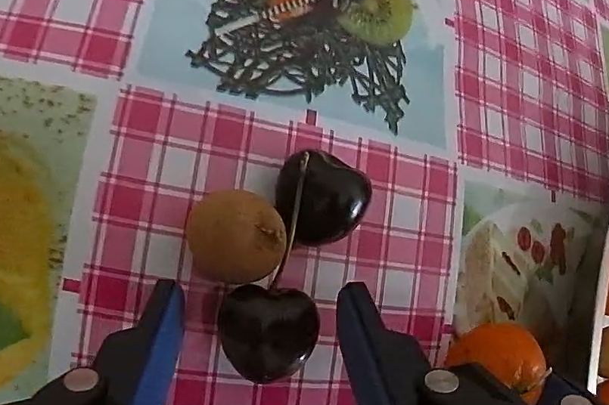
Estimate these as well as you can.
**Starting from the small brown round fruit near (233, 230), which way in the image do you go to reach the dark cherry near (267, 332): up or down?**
Down

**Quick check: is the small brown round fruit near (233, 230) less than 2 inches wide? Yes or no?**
Yes

